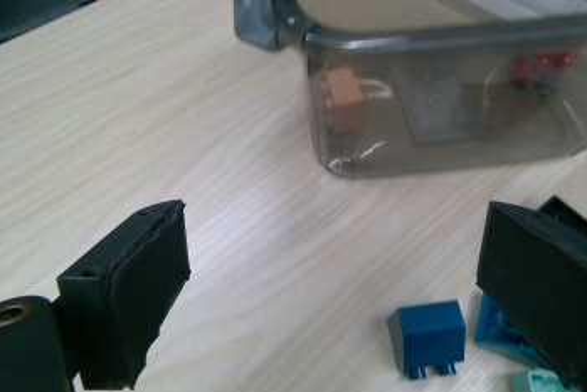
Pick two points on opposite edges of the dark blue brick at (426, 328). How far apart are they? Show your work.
Actual span ≈ 3.2 cm
Edge pixels: (423, 305), (432, 367)
Span in the image = √((432 − 423)² + (367 − 305)²) = 63 px
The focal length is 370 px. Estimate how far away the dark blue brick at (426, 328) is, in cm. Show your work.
Depth = focal length × actual span ÷ span in the image = 370 × 3.2 ÷ 63 = 18.8 cm
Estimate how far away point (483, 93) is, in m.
0.177
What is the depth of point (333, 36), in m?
0.136
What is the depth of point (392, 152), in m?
0.223
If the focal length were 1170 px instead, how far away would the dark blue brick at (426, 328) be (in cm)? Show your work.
Depth = focal length × actual span ÷ span in the image = 1170 × 3.2 ÷ 63 = 59.4 cm
